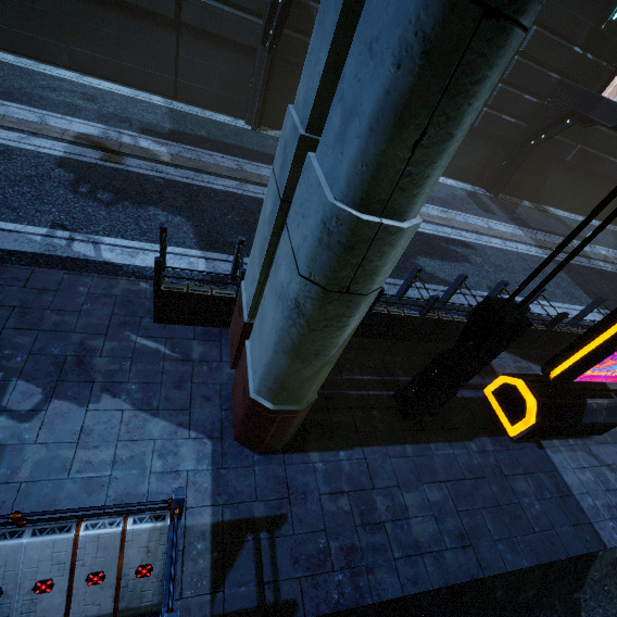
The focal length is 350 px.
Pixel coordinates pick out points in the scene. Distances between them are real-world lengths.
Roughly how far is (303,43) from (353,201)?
12885mm

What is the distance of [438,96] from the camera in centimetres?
187

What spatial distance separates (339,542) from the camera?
4207 mm

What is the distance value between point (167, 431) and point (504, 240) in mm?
13744

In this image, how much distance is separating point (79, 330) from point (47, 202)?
134 inches

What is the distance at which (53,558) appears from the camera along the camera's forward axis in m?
2.87

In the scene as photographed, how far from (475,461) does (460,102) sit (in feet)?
18.4

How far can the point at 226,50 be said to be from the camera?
1203 cm

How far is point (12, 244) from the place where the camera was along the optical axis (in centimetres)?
585

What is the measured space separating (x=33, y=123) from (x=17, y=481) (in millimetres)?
8868

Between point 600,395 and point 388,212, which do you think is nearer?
point 388,212

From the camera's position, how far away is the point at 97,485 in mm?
3855

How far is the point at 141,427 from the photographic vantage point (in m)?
4.44

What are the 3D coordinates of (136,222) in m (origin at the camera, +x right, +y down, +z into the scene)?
(-3.58, -1.78, 7.27)

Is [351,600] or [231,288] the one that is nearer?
[351,600]

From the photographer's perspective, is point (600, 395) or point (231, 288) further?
point (600, 395)

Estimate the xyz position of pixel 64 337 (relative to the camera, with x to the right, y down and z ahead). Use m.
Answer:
(-3.49, 0.42, 4.98)

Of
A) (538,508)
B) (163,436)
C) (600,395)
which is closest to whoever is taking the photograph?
(163,436)

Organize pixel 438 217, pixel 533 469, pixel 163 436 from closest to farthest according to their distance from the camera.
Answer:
pixel 163 436, pixel 533 469, pixel 438 217

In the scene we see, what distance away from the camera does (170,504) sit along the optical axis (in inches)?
116

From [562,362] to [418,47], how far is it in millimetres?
5576

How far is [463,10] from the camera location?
1622 millimetres

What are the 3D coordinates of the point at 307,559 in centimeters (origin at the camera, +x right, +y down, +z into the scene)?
(-1, 293, 397)
